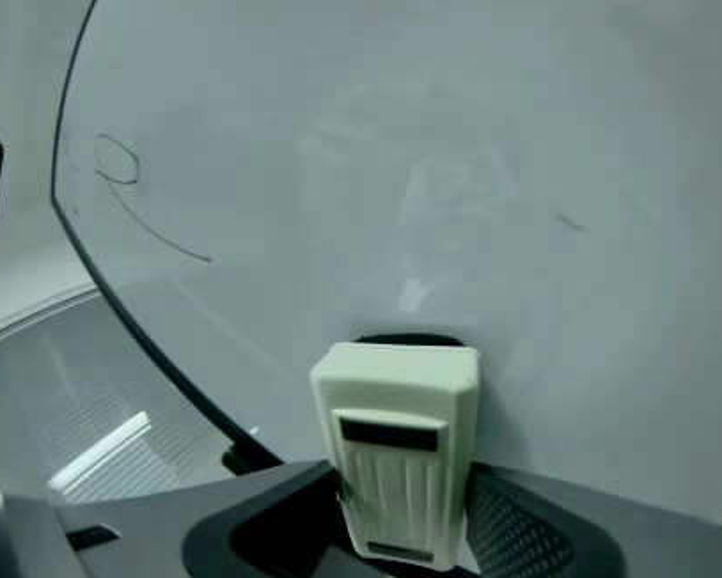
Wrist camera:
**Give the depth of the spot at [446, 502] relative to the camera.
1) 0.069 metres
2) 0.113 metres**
1

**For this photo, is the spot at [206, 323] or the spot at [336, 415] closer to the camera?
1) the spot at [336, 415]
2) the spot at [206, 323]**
1

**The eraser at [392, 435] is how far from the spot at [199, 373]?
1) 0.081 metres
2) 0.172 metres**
2

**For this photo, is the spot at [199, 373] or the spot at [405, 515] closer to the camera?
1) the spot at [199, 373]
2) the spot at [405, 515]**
2

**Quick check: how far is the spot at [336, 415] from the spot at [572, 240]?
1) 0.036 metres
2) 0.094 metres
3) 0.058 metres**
2

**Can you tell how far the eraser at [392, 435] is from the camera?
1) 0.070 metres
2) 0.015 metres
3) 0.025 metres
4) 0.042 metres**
1

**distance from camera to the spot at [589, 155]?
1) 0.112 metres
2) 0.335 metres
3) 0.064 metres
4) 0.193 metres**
3

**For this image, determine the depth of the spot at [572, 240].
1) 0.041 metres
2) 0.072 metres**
2

